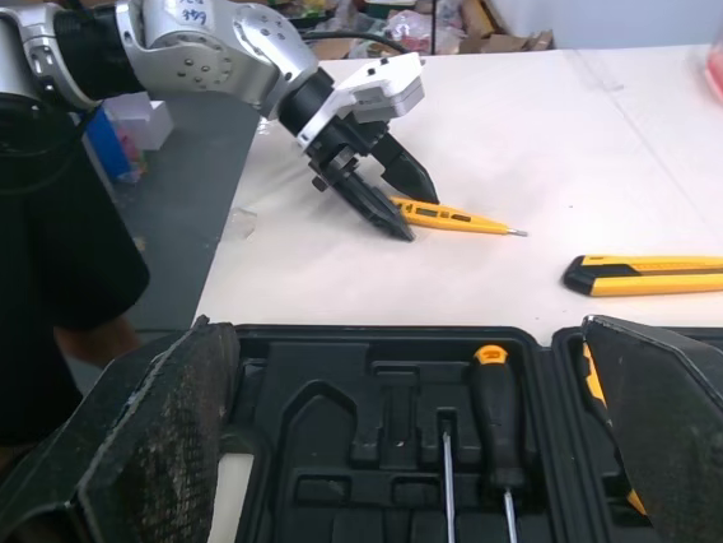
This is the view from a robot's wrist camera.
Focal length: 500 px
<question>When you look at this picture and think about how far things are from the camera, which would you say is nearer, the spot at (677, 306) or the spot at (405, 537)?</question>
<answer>the spot at (405, 537)</answer>
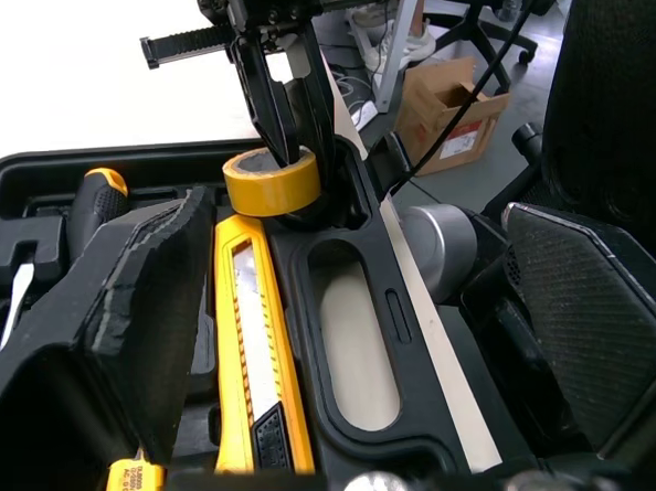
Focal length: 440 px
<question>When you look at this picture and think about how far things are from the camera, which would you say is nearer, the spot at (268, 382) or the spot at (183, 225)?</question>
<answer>the spot at (183, 225)</answer>
